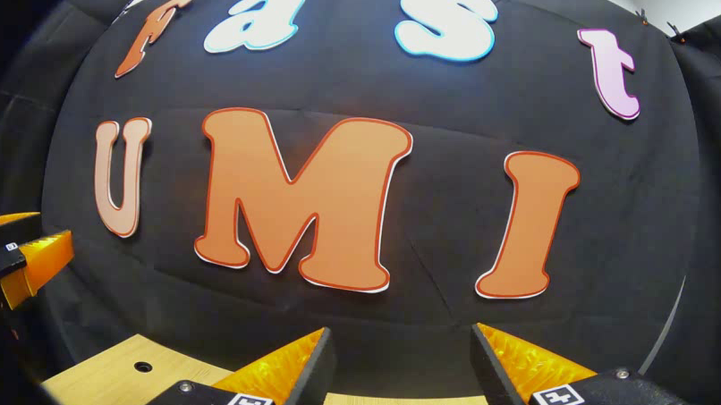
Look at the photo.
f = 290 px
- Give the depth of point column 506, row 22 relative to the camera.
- 395 mm from the camera.
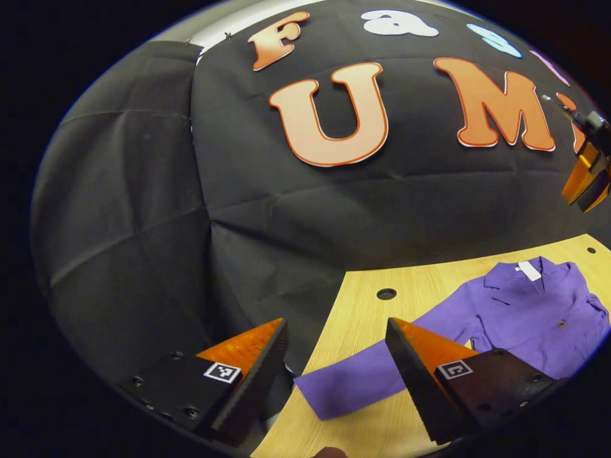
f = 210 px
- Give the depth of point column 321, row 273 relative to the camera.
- 781 mm from the camera.
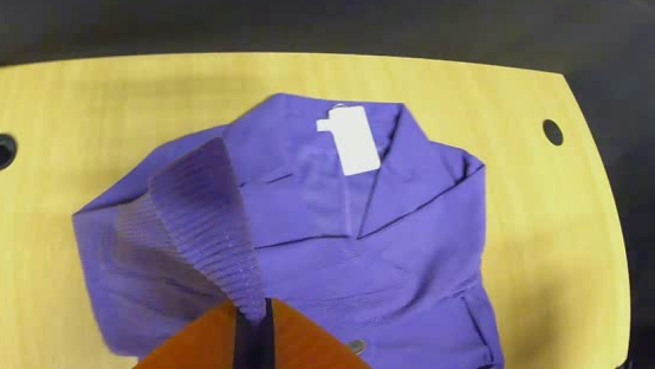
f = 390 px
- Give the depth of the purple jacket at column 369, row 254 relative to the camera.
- 425 mm from the camera.
